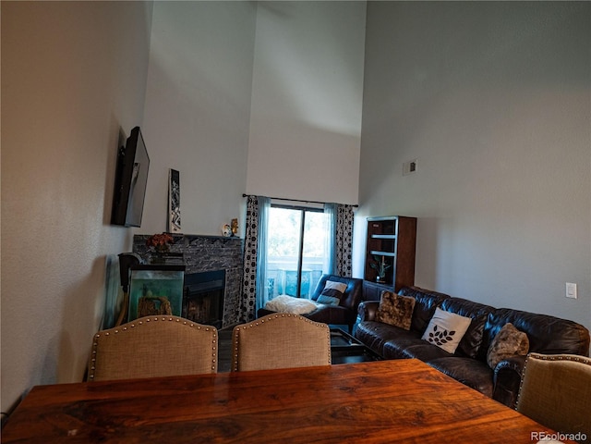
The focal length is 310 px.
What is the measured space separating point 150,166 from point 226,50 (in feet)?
7.44

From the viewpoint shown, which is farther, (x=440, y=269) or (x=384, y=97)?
(x=384, y=97)

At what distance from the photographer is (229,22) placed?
4.88m

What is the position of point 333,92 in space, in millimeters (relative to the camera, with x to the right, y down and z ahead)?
(728, -2448, 5922)

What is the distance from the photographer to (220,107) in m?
4.86

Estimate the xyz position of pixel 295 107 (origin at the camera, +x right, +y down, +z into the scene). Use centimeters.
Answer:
(1, -208, 569)

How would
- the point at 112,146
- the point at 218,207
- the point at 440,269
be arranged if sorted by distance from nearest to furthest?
the point at 112,146, the point at 440,269, the point at 218,207

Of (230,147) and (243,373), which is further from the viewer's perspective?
(230,147)

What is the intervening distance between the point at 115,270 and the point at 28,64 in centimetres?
235

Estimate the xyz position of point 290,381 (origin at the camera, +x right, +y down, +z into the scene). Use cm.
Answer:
(-2, 66, 128)

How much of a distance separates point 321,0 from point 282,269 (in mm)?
4998

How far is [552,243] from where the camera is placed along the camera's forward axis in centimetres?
284

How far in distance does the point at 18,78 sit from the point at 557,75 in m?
3.96

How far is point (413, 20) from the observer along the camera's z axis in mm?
4871

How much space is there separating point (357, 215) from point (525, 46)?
3392 mm

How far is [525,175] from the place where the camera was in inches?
123

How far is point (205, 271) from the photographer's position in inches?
179

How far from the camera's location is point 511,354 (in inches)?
96.7

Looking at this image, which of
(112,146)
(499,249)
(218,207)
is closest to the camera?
(112,146)

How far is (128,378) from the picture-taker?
122cm

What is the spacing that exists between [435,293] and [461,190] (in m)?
1.30

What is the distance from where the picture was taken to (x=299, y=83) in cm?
572
